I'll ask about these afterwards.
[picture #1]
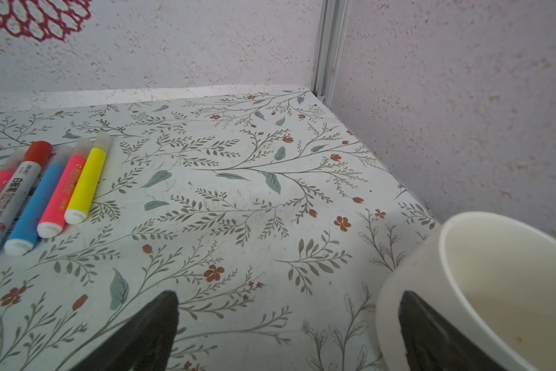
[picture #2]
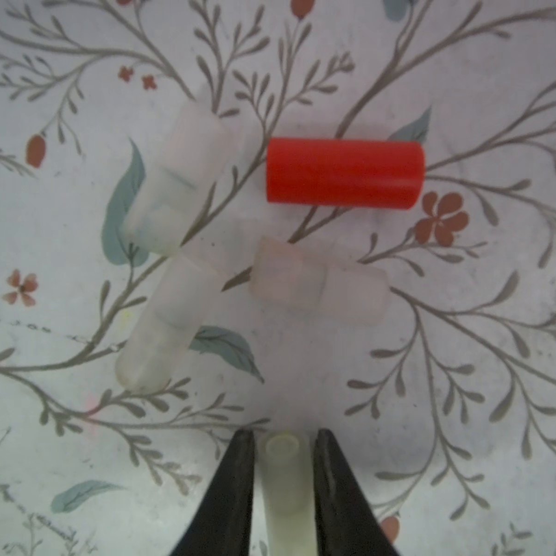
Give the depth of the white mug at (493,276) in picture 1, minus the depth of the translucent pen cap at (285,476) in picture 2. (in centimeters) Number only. 4.9
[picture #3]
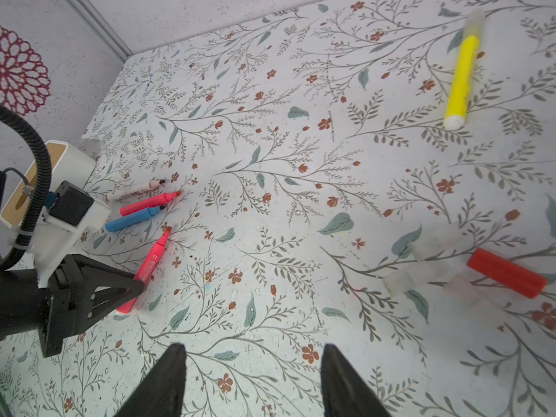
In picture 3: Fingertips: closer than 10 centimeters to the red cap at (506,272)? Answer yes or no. no
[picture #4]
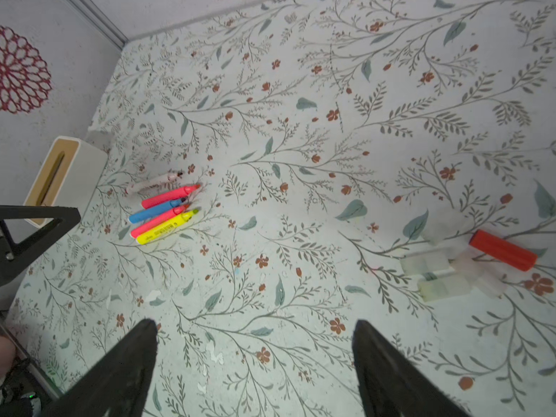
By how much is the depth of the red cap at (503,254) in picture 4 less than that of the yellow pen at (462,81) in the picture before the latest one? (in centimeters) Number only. 3.9
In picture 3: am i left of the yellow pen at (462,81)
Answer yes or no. yes
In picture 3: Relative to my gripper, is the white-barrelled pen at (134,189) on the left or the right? left
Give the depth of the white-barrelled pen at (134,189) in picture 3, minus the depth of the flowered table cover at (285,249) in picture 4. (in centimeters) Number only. 11.6
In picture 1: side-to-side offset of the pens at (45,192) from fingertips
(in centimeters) 23.1 left
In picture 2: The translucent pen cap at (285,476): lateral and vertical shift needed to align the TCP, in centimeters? 0.1 right and 0.8 down
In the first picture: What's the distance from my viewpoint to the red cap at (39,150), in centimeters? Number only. 25.7
